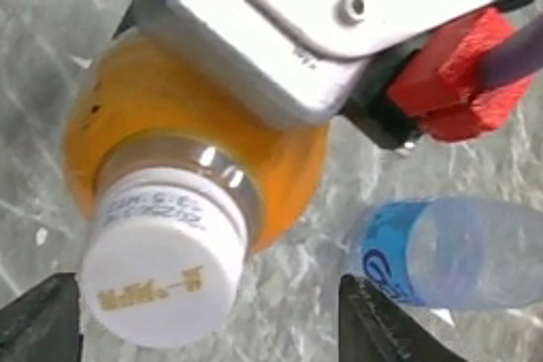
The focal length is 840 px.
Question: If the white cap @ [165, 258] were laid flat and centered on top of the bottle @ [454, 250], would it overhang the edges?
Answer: no

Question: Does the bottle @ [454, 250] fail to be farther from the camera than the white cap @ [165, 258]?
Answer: no

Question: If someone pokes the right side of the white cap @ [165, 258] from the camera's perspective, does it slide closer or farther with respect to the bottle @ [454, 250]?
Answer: farther

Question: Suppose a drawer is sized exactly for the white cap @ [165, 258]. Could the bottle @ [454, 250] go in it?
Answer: no

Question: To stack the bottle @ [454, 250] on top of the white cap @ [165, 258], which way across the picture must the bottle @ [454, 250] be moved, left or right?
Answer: left

